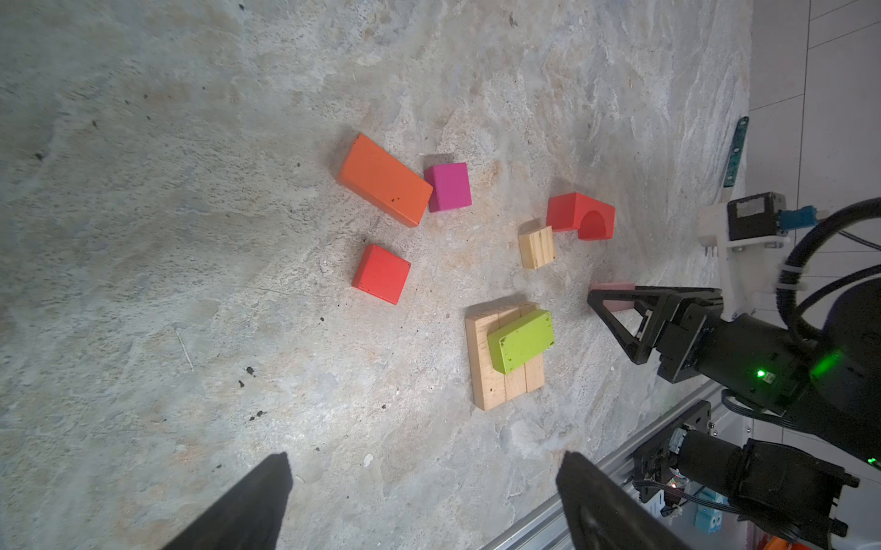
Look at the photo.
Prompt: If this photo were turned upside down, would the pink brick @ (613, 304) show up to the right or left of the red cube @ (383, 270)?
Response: left

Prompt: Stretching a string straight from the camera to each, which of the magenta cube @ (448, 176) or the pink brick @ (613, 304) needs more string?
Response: the pink brick

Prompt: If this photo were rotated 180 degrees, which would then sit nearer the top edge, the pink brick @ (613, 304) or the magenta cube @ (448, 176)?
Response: the pink brick

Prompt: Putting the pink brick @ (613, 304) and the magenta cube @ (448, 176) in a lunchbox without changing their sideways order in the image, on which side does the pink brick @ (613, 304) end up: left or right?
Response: right

